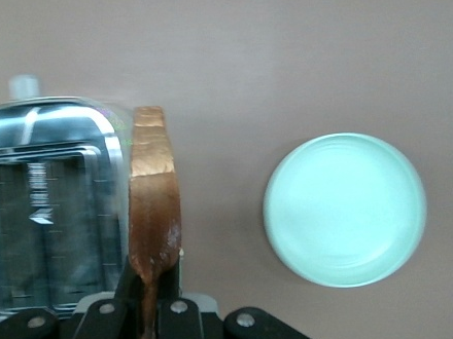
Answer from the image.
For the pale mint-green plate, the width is 20.7 cm.
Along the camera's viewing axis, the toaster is 36.4 cm out.
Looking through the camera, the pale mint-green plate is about 52.2 cm away.
